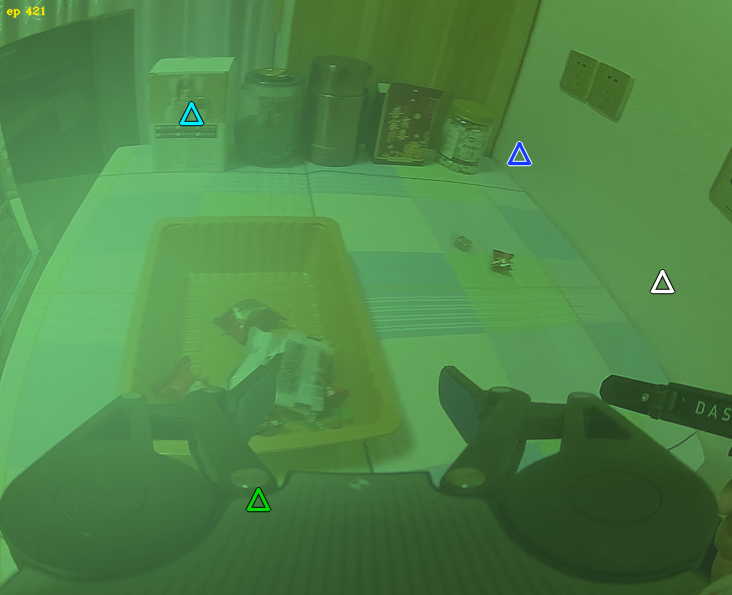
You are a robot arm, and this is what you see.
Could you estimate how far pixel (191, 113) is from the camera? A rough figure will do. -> 0.48 m.
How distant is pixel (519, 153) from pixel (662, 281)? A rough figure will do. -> About 0.45 m apart.
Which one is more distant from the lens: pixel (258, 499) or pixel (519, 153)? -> Looks like pixel (519, 153).
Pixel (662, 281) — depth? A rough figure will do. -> The camera is 0.43 m from pixel (662, 281).
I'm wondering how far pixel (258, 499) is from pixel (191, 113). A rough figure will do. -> 0.60 m or so.
